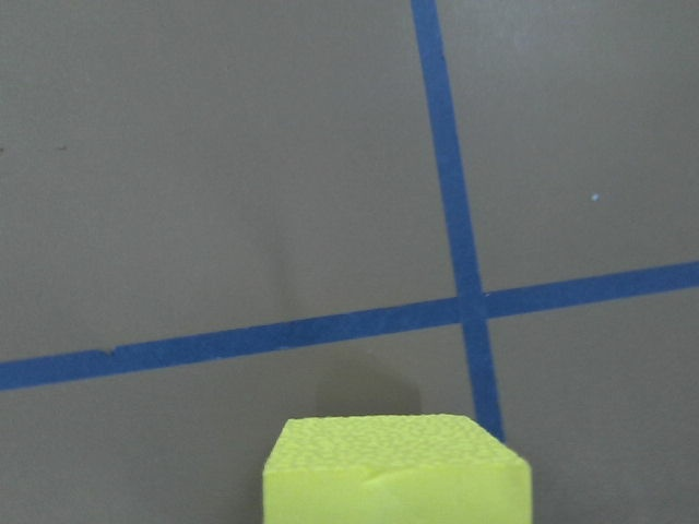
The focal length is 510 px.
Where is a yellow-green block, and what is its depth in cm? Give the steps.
Pixel: (395, 473)
Opposite edges: (263, 468), (530, 468)
Apparent size = 530 - 263 = 267 px
Actual size ≈ 6.1 cm
Depth = focal length · actual size / apparent size = 510 · 6.1 / 267 = 11.7 cm
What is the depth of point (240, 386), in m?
0.186
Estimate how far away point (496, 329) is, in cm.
19.5
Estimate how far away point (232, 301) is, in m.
0.189
